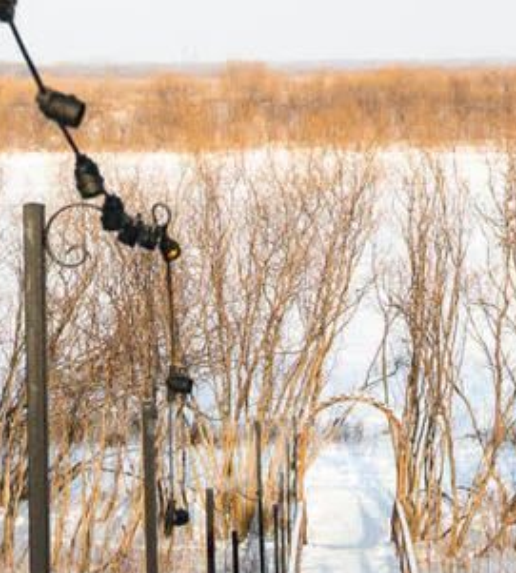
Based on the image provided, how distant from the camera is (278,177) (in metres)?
20.3

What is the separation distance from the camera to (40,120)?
27491mm

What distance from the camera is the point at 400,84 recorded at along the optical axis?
47.9 m

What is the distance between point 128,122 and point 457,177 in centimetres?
1300

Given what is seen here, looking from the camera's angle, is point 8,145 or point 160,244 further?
point 8,145

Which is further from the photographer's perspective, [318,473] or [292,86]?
[292,86]

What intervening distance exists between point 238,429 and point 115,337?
2.37 meters

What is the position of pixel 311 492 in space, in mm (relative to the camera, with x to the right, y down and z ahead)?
(860, 3323, 21632)

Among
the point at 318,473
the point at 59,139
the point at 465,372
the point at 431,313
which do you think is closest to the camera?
the point at 431,313

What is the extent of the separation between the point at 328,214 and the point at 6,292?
5.59 metres

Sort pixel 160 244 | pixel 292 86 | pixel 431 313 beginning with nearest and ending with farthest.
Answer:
pixel 160 244 < pixel 431 313 < pixel 292 86

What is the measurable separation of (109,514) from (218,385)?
294cm

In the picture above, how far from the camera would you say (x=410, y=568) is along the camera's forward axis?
12334 mm

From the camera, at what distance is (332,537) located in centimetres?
1875

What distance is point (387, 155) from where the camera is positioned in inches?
987

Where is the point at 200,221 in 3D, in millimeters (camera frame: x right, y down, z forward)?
(-827, -939, 19072)

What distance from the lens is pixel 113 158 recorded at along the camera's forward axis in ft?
83.5

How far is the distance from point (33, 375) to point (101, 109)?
32.8 metres

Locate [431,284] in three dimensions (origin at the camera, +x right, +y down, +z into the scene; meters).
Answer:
(2.38, -0.03, 18.26)

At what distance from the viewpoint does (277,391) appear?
19318mm

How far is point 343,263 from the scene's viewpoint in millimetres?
19387

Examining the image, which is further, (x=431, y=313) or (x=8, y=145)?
(x=8, y=145)

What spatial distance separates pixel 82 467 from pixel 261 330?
368cm
